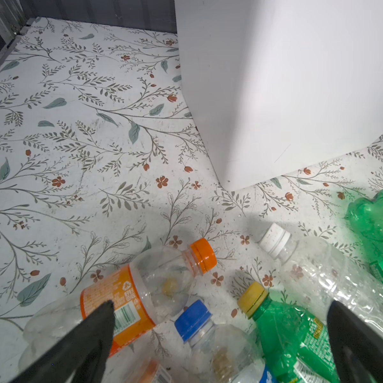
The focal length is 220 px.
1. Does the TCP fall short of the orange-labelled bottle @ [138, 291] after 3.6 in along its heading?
no
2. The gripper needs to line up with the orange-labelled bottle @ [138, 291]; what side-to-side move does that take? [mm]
left: 64 mm
